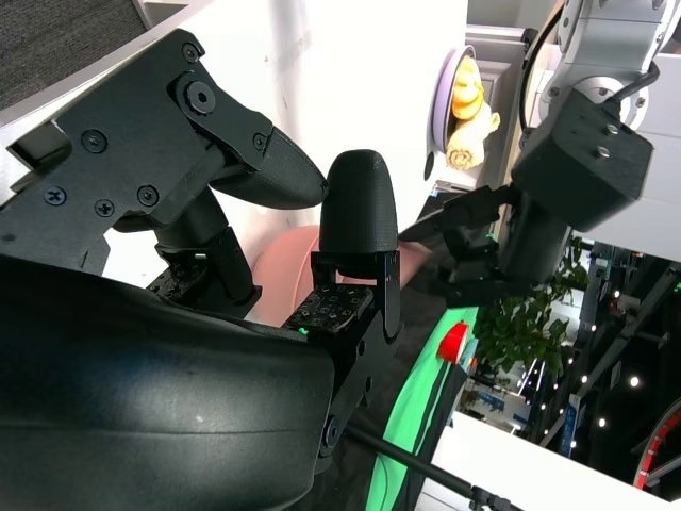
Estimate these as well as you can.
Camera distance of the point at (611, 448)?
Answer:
around 518.3 centimeters
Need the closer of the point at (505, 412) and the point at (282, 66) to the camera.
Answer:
the point at (282, 66)
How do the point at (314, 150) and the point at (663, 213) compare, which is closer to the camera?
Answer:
the point at (314, 150)
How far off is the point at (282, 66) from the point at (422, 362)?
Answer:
around 72.7 centimeters
